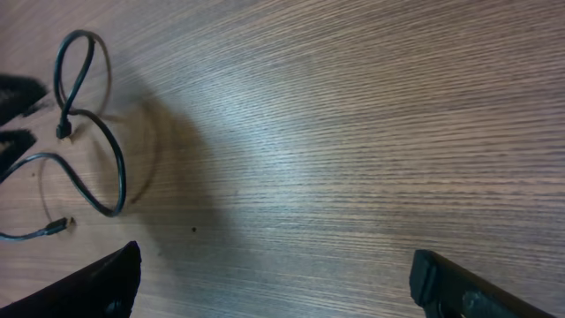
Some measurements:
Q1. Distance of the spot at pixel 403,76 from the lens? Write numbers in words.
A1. One hundred sixty-six millimetres.

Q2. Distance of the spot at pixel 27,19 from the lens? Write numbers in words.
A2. Three hundred ninety-six millimetres.

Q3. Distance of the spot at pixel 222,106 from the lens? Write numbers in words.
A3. Two hundred twenty-eight millimetres.

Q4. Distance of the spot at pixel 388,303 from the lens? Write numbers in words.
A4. One hundred sixty-six millimetres.

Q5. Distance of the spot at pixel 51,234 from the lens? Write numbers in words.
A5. Three hundred fifty millimetres.

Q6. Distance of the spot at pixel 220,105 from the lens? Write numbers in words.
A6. Two hundred twenty-nine millimetres.

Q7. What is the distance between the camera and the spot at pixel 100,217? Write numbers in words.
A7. Three hundred three millimetres.

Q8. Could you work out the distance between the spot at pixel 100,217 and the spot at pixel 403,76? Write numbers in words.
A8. Three hundred seventeen millimetres.

